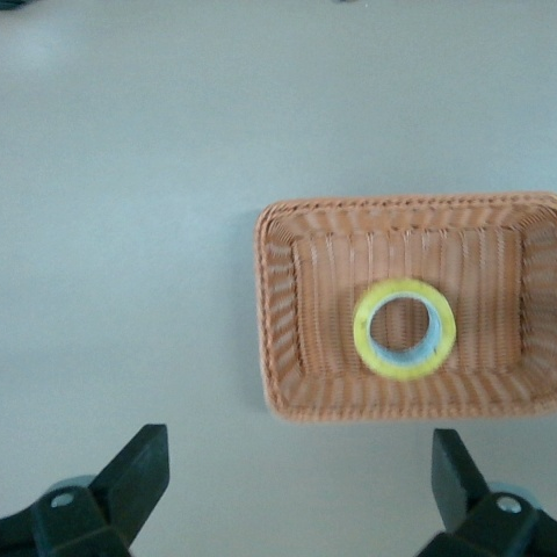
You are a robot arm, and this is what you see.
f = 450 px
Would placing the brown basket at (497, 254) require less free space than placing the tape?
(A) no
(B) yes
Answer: A
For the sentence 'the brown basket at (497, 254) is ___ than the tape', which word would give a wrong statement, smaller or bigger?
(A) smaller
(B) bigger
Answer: A
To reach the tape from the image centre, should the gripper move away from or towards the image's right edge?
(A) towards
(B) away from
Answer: A
